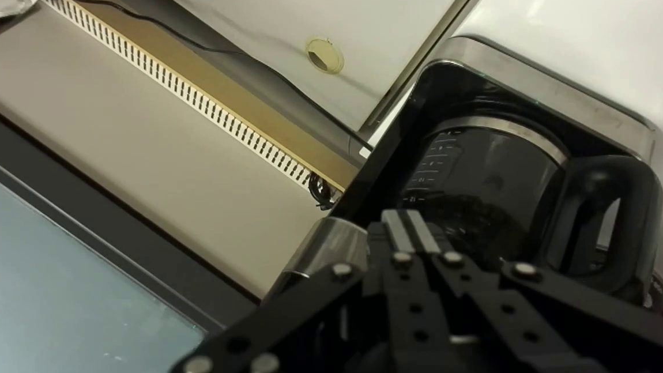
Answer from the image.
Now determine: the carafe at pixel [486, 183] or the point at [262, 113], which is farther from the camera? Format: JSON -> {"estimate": "point at [262, 113]"}
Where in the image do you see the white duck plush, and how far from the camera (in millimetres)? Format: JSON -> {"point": null, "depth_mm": null}
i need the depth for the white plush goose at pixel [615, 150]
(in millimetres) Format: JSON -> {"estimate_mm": null}
